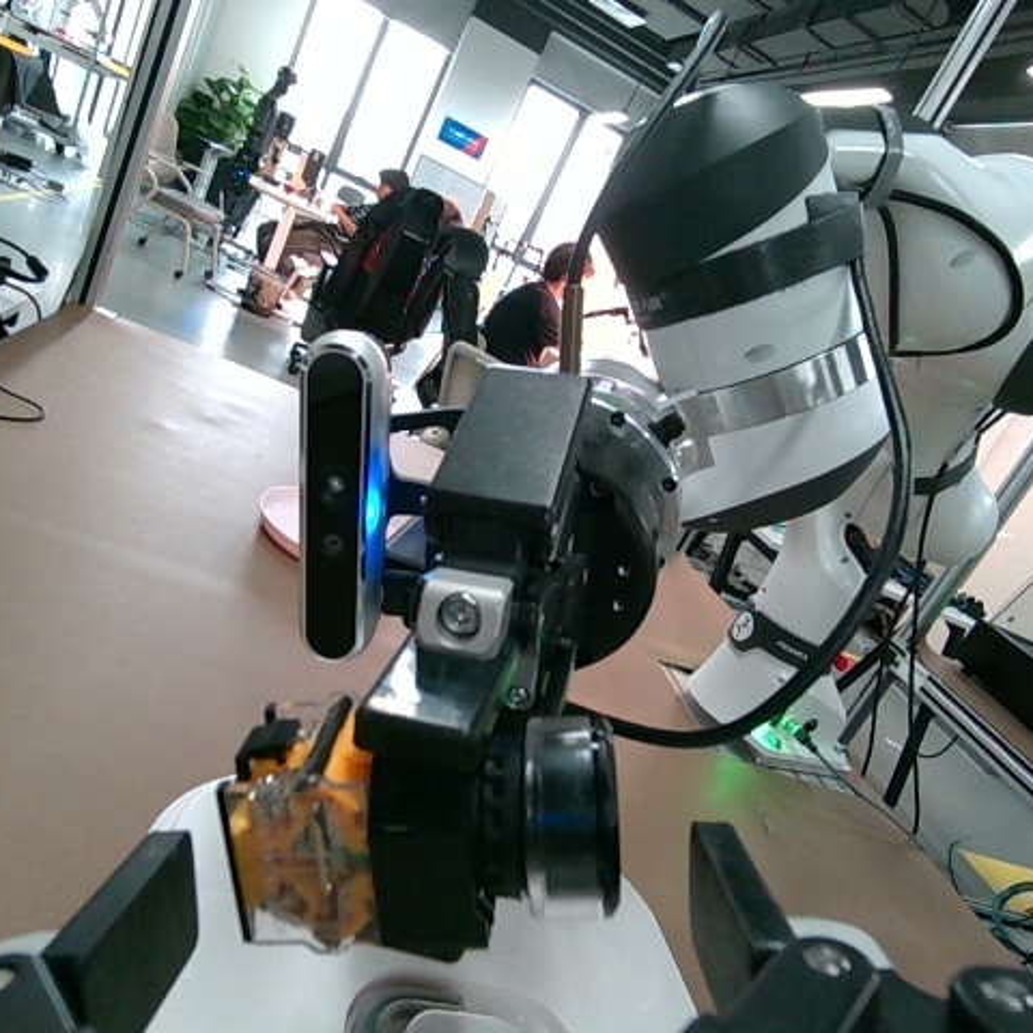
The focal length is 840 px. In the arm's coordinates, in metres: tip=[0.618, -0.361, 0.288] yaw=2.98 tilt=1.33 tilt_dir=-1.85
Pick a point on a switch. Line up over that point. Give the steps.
Switch: at (304, 851)
Going straight down, the gripper lands at: (394, 936)
Gap right in the picture ≈ -0.024 m
Gap up in the picture ≈ 0.008 m
Picture right, in the arm's axes = (cos(yaw), sin(yaw)) = (cos(2.98), sin(2.98)) = (-0.987, 0.161)
Picture up, in the arm's axes = (-sin(yaw), cos(yaw)) = (-0.161, -0.987)
Move = gap right × picture right + gap up × picture up = -0.024 × (-0.987, 0.161) + 0.008 × (-0.161, -0.987) = (0.022, -0.012) m
Goal = tip + move = (0.618, -0.361) + (0.022, -0.012) = (0.640, -0.373) m
Length of the move = √(0.022² + (-0.012)²) = 0.025 m
Lined up already (within 0.02 m)? 0.025 ≥ 0.02, so no
